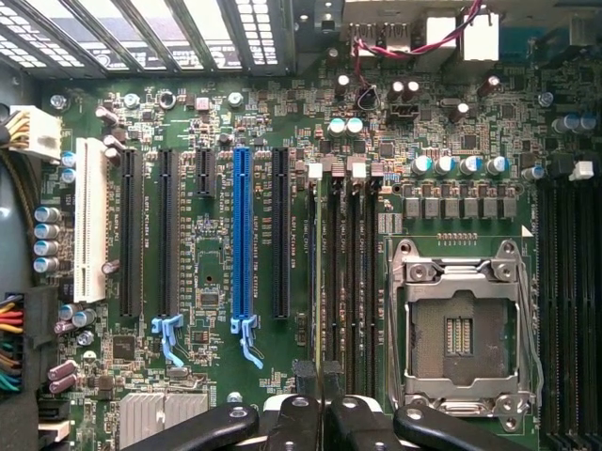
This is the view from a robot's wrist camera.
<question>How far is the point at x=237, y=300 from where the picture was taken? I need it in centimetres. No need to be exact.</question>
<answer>Approximately 20 cm.</answer>
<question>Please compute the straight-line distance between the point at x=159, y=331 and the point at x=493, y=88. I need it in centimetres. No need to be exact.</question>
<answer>It comes to 22 cm.</answer>
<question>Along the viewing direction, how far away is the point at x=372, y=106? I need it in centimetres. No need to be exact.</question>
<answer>Depth: 20 cm.</answer>
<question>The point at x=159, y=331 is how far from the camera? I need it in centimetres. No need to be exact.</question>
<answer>The depth is 19 cm.</answer>
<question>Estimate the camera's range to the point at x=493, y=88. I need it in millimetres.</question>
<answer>I'd estimate 194 mm.</answer>
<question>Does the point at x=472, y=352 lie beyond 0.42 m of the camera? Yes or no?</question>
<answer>no</answer>
